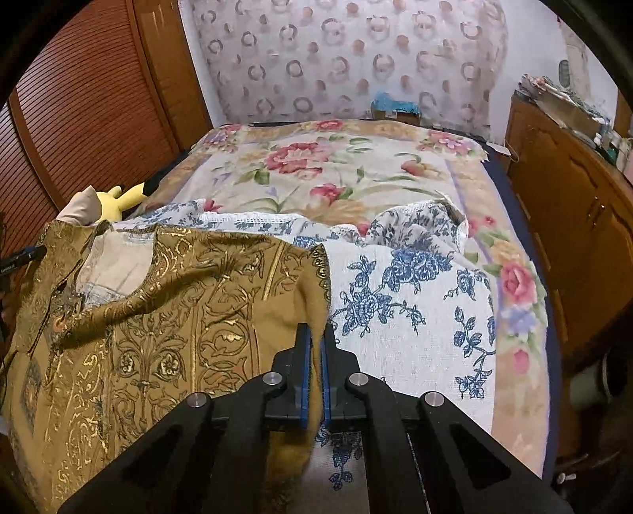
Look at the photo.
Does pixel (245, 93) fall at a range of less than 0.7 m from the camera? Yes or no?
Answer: No
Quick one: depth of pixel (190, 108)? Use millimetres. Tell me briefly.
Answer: The distance from the camera to pixel (190, 108) is 1368 mm.
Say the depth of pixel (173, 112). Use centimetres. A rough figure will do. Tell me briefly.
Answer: Seen from the camera, pixel (173, 112) lies at a depth of 110 cm.
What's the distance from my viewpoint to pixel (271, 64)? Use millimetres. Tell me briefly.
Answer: The z-distance from the camera to pixel (271, 64) is 1284 mm.
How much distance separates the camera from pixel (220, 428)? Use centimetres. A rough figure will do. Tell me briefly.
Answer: Pixel (220, 428) sits 6 cm from the camera.
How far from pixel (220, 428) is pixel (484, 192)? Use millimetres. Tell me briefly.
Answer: The vector from pixel (484, 192) to pixel (220, 428) has a length of 746 mm.
